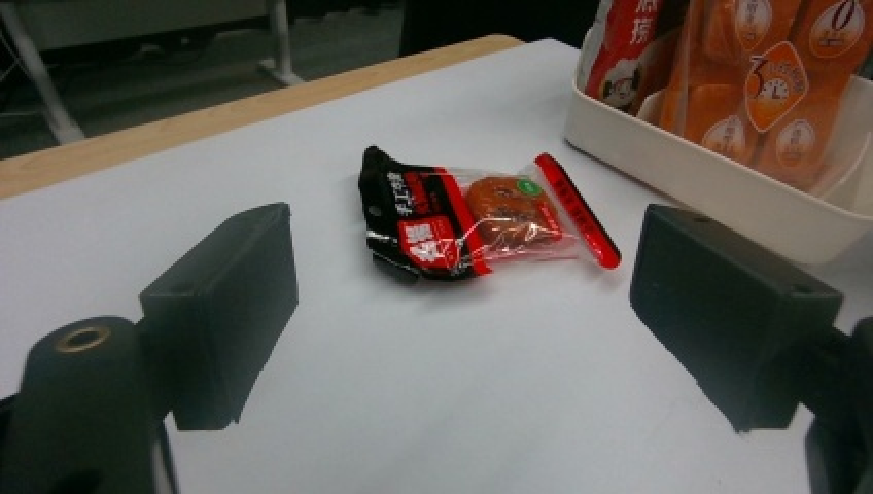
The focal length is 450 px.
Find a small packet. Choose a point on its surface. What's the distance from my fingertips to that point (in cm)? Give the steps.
Where the fingertips would meet: pixel (456, 228), depth ≈ 10.8 cm
Small packet: pixel (456, 221), depth ≈ 27.7 cm
Forward = object depth - fingertip depth = 27.7 - 10.8 = 16.9 cm
Right of the fingertips ≈ 0.7 cm
Down from the fingertips ≈ -1.2 cm
Total distance = √(forward² + right² + down²) = √(16.9² + 0.7² + (-1.2)²) = 17.0 cm
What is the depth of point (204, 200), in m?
0.28
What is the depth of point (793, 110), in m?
0.33
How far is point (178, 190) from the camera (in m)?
0.29
